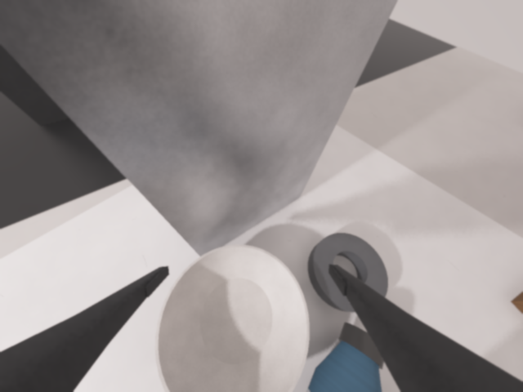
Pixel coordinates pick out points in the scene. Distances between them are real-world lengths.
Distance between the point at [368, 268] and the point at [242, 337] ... 13 cm
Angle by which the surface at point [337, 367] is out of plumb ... 32°
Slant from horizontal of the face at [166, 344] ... 62°
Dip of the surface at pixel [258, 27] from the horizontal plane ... 90°
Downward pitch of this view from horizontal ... 59°
